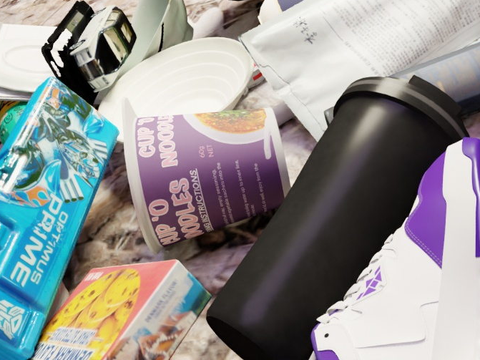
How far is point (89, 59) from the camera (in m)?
0.744
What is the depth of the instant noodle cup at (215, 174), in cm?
55.9
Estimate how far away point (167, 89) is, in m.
0.669
